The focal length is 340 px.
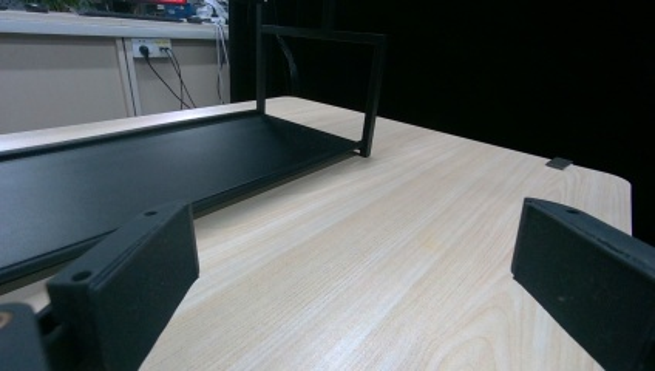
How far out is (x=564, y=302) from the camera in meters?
0.08

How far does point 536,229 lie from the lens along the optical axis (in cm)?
8.8

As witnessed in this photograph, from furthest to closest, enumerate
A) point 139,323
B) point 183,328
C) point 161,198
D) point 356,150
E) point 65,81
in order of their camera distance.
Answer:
point 65,81
point 356,150
point 161,198
point 183,328
point 139,323

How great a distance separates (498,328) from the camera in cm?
17.4

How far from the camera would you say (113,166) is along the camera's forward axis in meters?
0.32

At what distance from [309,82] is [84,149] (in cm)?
118.1

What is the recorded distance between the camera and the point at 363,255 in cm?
22.4

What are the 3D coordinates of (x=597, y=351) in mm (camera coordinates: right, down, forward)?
(58, 35, 71)

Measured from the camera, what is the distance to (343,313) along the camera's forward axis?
6.98 inches

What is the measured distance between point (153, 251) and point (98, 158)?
327mm

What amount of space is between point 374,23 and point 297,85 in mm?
416

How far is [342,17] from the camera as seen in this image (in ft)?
4.20

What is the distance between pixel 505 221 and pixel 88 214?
0.33m

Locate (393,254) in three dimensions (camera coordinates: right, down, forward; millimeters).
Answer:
(45, 46, 229)

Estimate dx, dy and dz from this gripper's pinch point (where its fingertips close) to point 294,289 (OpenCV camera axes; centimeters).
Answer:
(-2.8, 5.1, 7.7)

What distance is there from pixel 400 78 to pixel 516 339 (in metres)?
1.15

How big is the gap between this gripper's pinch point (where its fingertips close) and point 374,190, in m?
0.21

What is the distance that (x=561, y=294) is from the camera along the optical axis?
80mm

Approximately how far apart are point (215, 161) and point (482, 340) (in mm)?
286

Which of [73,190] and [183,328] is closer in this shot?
[183,328]

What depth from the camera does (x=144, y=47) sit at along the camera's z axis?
1.47 m

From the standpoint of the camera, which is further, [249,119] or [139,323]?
[249,119]

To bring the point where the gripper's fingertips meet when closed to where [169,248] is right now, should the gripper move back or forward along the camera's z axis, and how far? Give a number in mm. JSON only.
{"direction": "back", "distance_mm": 35}

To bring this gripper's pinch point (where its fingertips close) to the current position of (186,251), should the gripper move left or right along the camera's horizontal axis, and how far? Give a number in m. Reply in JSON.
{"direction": "left", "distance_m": 0.046}

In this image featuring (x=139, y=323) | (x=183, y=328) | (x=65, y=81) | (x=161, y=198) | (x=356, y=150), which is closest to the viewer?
(x=139, y=323)

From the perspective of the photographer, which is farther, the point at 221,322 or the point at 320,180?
the point at 320,180

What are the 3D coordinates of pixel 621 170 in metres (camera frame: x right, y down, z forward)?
(0.783, -0.041, 0.885)
